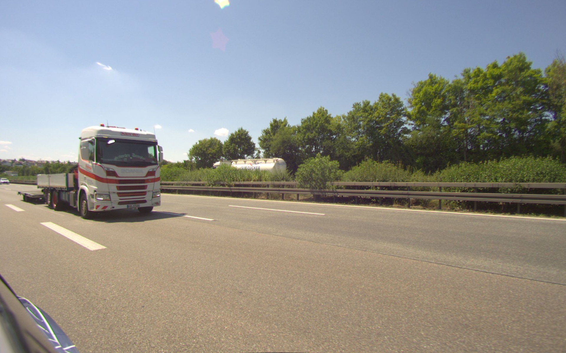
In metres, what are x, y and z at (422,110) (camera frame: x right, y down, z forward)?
(18.00, -7.95, 36.73)

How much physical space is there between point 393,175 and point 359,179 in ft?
6.19

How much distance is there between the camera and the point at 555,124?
27.5 meters

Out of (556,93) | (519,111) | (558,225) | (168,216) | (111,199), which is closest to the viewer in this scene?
(558,225)

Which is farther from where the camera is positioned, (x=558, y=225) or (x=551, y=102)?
(x=551, y=102)

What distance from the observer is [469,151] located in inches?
1363

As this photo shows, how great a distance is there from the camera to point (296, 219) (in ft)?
33.8

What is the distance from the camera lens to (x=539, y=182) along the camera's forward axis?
10.7m

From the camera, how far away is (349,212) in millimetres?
12156

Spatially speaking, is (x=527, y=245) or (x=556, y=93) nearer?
(x=527, y=245)

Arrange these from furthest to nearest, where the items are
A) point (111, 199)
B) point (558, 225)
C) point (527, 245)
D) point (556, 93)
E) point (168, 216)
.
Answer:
point (556, 93), point (111, 199), point (168, 216), point (558, 225), point (527, 245)

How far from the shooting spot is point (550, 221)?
9120 mm

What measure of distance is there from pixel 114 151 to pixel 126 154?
0.92m

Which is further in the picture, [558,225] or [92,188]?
[92,188]

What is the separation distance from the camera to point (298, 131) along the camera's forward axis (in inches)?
1919

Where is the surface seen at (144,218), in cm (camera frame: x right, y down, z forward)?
(-507, 160, 1116)

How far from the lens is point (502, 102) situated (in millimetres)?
30802

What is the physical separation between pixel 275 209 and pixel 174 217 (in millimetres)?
4685

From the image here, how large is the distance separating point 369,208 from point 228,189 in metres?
11.7

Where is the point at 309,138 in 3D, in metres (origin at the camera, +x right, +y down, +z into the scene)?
(4.78, -5.53, 45.21)

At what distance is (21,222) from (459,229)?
1442 cm

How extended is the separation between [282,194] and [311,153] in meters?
29.6

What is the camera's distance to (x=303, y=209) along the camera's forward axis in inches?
542
